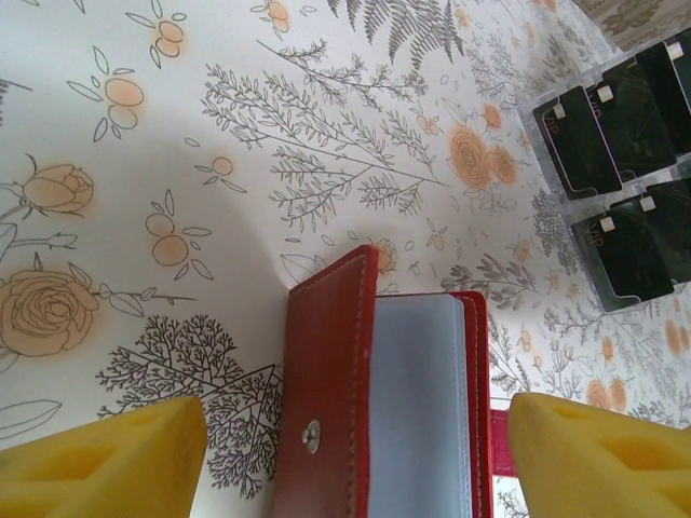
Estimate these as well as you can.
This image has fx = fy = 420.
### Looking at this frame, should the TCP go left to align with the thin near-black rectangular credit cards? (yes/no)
no

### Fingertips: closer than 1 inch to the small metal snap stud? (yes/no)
no

